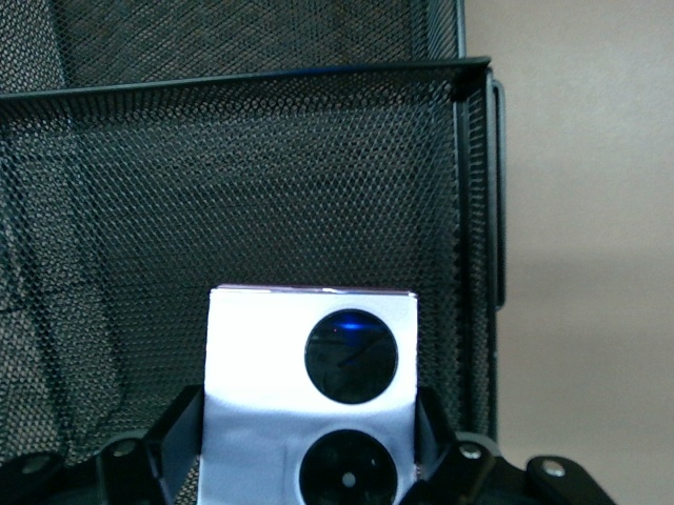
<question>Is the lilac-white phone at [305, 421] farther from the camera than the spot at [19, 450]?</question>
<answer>No</answer>
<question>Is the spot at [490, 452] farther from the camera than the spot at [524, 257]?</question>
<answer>No</answer>
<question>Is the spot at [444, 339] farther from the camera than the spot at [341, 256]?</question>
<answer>No</answer>
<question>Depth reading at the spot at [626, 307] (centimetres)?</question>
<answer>29.6 cm</answer>
